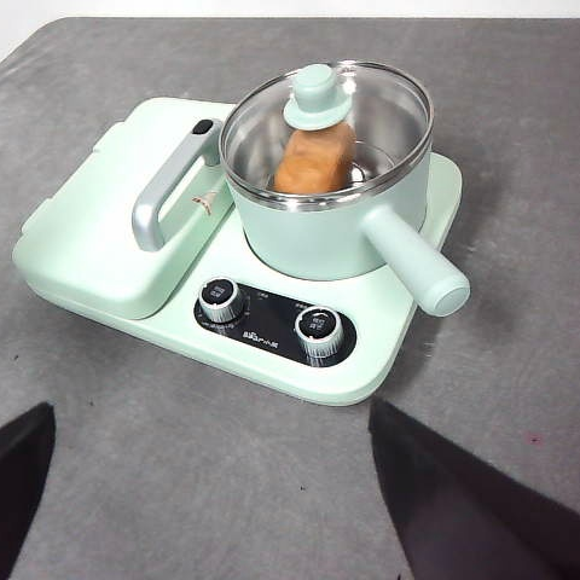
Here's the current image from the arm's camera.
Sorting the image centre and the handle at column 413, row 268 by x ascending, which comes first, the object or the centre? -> The centre.
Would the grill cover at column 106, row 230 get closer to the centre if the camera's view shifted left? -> Yes.
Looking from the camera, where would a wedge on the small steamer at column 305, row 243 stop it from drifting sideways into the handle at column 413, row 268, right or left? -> Right.
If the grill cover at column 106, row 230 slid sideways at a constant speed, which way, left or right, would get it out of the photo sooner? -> Left.
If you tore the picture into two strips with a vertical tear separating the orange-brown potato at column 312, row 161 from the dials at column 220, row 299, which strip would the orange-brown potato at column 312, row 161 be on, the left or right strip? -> Right.
